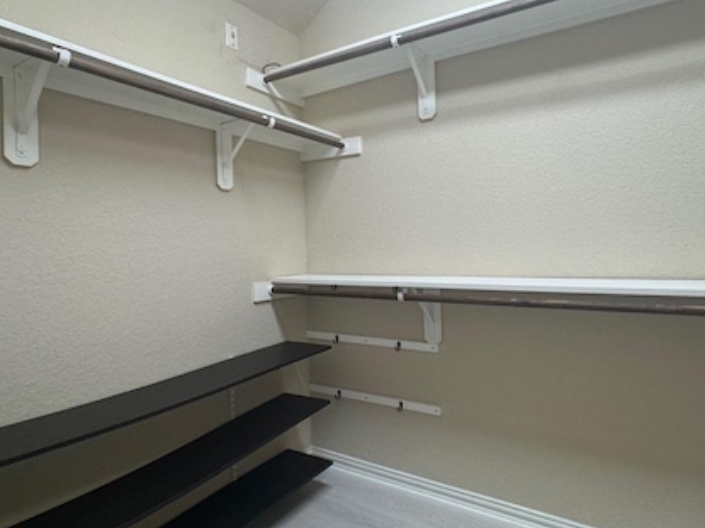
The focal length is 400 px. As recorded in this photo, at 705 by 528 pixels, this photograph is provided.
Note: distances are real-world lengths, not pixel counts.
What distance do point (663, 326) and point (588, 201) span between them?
45 centimetres

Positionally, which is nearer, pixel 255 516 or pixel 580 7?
pixel 580 7

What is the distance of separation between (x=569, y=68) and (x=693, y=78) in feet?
1.15

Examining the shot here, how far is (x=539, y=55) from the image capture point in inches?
52.7

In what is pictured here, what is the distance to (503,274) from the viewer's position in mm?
1458

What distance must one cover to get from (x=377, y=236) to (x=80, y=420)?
118 centimetres

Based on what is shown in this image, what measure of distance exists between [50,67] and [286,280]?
3.33ft

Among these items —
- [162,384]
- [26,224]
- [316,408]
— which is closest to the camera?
[26,224]

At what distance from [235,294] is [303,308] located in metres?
0.41

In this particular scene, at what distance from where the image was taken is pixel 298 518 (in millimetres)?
1542

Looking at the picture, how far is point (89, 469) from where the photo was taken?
1260 millimetres

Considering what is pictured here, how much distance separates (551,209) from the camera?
1.35 meters

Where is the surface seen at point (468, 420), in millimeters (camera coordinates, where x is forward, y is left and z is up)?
(1580, -460, -608)

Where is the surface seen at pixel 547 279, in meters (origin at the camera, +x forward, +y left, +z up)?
(1.34, -0.68, -0.05)

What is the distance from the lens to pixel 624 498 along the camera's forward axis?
4.24 ft

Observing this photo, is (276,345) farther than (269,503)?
Yes

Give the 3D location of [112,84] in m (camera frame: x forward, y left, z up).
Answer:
(1.17, 0.69, 0.53)

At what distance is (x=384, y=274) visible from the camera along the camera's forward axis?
173 cm

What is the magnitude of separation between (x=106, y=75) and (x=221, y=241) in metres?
0.71

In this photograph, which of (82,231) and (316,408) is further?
(316,408)

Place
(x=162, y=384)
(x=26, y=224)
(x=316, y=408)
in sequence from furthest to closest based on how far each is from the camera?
(x=316, y=408)
(x=162, y=384)
(x=26, y=224)

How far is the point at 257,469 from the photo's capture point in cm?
174

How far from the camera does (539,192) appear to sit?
4.49ft
